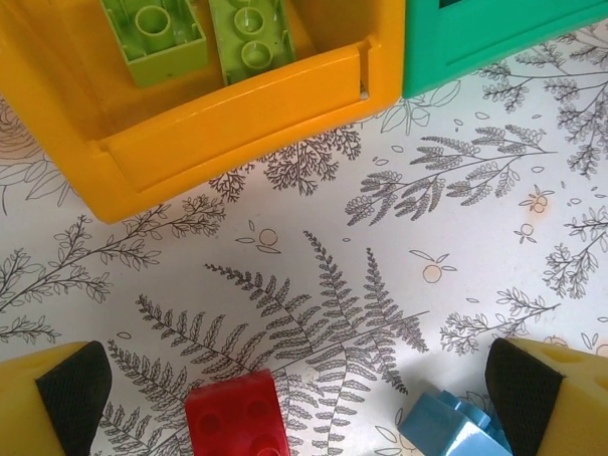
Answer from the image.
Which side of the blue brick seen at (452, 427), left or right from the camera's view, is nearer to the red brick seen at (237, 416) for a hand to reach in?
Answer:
left
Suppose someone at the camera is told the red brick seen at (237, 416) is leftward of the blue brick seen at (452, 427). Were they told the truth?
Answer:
yes
